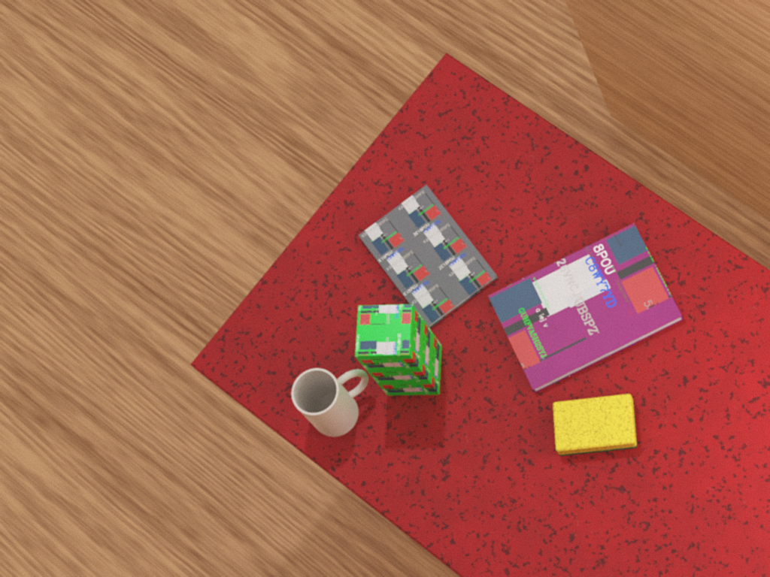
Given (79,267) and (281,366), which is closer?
(281,366)

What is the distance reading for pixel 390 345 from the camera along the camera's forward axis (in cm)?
321.1

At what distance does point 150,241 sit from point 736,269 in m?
1.353

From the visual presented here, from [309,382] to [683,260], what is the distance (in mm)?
540

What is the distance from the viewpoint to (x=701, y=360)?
3.290m

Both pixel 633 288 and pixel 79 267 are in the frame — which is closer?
pixel 633 288

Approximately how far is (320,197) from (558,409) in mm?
1099

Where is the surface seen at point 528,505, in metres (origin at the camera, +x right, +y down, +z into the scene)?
(0.193, 0.293, 3.281)

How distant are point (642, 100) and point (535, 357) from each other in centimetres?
78.0

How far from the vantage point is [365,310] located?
3237 mm

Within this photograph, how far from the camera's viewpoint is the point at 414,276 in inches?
134.65

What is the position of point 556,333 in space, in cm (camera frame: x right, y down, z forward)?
(23.6, 6.1, 333.7)

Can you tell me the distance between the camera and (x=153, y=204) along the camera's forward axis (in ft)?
14.286

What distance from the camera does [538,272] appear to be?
3.373 meters

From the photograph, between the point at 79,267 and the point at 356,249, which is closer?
the point at 356,249

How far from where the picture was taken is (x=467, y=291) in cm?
339.3

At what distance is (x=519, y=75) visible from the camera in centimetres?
426.4
